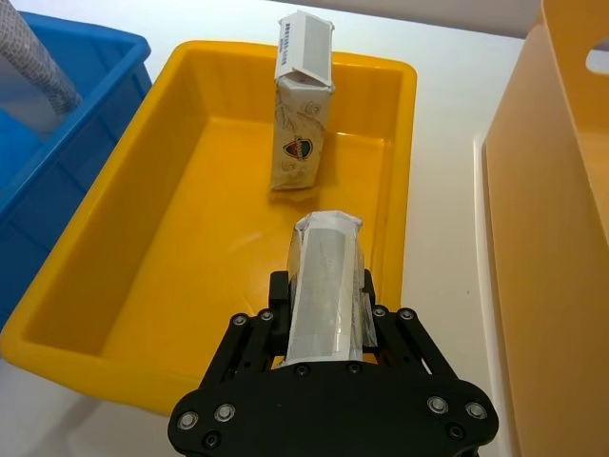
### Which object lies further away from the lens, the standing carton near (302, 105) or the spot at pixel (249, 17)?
spot at pixel (249, 17)

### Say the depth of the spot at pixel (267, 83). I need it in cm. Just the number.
29.0

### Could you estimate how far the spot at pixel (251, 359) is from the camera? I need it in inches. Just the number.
5.3

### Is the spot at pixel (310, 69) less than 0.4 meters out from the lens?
Yep

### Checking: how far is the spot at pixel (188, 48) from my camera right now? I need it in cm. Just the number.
27.5

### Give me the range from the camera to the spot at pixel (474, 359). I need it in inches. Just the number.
9.1

